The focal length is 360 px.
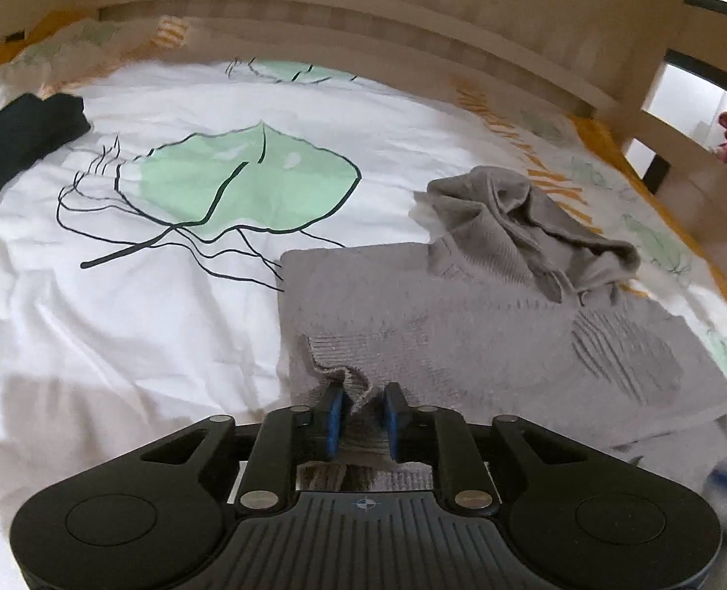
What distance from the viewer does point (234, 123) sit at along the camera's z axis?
40.0 cm

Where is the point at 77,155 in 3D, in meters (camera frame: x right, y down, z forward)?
(-0.300, -0.152, 0.271)

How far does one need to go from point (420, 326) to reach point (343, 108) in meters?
0.421

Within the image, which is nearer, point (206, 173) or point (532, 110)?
point (206, 173)

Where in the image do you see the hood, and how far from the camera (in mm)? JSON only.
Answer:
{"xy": [530, 217], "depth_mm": 355}

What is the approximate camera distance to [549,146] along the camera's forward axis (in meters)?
0.704

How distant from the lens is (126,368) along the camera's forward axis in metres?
0.146

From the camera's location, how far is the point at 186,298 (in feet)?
0.606

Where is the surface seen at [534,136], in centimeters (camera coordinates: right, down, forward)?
(39.8, -37.8, 72.3)

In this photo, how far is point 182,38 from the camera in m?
0.693

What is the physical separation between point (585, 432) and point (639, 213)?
0.631 meters

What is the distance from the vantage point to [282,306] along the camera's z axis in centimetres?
19.6

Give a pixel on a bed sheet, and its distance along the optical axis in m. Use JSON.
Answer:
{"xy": [126, 326], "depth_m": 0.162}

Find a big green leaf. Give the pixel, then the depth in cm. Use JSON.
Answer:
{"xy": [243, 189], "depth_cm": 27.4}

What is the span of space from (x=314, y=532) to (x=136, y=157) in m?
0.374

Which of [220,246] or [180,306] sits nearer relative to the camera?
[180,306]

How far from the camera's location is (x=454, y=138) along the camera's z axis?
0.515 m

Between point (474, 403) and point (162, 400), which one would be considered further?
point (474, 403)

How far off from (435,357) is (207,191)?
8.67 inches

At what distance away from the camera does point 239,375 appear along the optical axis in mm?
162

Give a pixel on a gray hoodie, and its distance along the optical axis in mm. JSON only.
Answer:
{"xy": [467, 326], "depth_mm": 193}

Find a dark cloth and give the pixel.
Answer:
[24,131]
